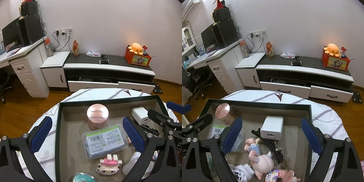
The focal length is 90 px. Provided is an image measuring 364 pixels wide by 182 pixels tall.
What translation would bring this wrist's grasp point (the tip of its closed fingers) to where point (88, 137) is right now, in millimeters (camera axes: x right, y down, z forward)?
(3, 55, 24)

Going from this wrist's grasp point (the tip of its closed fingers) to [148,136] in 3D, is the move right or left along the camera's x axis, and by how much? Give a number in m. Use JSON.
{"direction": "right", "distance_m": 0.064}

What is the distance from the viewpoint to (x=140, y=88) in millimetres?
1021

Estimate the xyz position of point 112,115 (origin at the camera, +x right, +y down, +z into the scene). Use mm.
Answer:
(57, 65, 219)

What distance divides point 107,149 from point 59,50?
50.94 inches

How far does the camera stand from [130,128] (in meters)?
0.086

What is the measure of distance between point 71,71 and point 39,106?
2.166ft

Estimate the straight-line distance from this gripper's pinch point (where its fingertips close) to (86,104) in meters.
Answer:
0.063

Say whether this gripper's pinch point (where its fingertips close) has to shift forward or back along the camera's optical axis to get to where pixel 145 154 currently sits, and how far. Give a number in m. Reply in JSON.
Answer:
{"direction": "back", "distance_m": 0.087}

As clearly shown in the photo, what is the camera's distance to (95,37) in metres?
0.974

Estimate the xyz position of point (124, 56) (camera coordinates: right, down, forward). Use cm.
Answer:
(48.7, -49.5, 112.7)

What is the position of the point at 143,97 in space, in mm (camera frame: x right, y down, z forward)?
(142, 17, 202)

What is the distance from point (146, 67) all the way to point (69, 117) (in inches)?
47.37

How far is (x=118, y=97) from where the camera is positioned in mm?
261

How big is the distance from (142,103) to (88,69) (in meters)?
0.764

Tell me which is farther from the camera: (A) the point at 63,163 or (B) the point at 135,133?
(A) the point at 63,163

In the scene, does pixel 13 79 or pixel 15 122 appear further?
pixel 13 79

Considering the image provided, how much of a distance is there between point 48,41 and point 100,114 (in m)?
1.138

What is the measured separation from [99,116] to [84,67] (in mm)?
805

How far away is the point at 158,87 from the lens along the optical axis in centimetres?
127.8

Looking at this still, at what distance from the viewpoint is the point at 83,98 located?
10.09 inches

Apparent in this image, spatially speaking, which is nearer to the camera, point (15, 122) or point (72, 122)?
point (72, 122)

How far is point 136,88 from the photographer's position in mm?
1033

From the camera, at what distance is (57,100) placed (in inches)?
43.37

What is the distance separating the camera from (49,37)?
93.9 centimetres

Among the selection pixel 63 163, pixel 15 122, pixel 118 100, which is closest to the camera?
pixel 63 163

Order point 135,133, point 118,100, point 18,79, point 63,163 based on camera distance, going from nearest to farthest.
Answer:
point 135,133 < point 63,163 < point 118,100 < point 18,79
